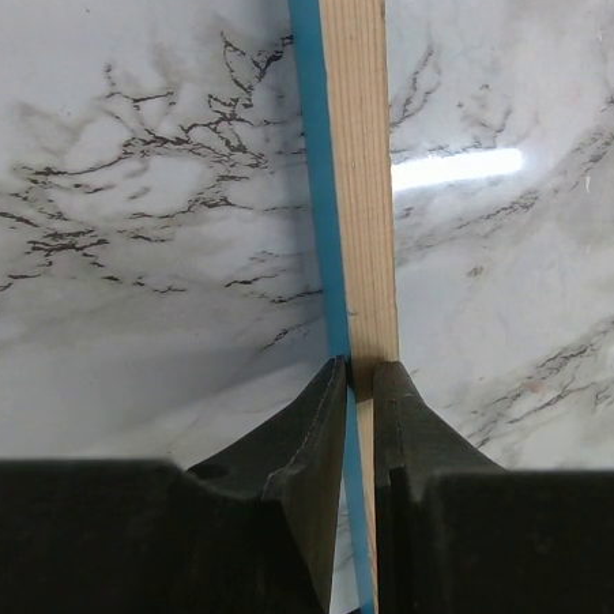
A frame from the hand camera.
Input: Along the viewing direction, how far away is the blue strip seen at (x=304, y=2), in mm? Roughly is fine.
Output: 114 mm
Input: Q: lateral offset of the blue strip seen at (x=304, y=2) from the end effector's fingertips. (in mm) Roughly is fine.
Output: Left: 11 mm
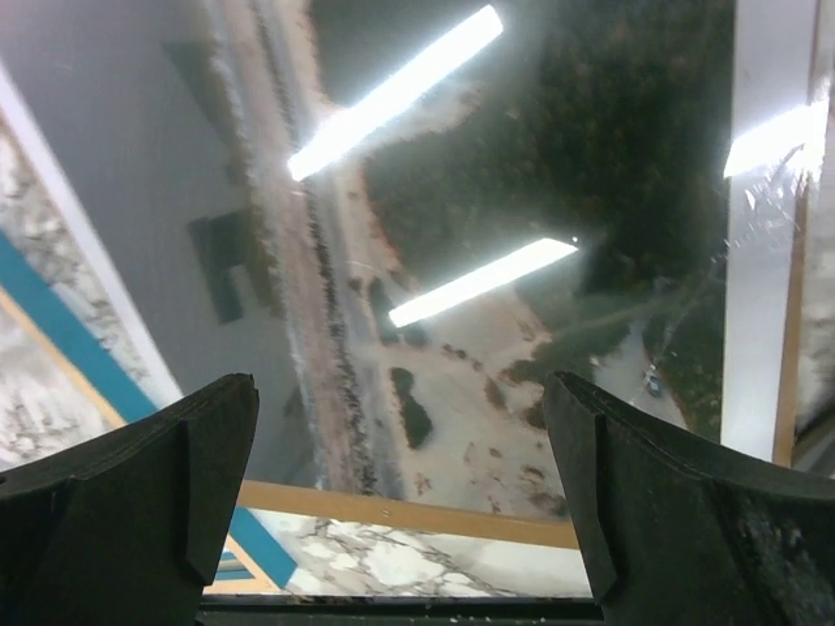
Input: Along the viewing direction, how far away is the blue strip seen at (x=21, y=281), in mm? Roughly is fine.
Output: 281 mm
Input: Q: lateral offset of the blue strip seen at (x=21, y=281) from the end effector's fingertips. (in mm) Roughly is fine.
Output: Left: 215 mm
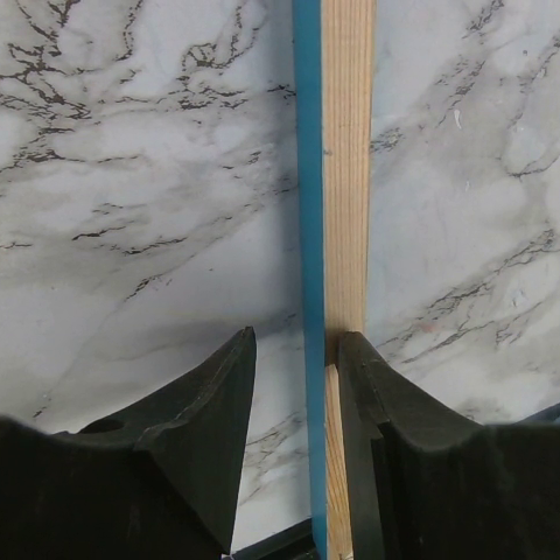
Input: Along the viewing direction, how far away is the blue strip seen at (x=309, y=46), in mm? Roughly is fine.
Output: 118 mm
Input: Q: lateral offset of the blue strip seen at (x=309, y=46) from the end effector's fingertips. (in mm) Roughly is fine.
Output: Right: 4 mm
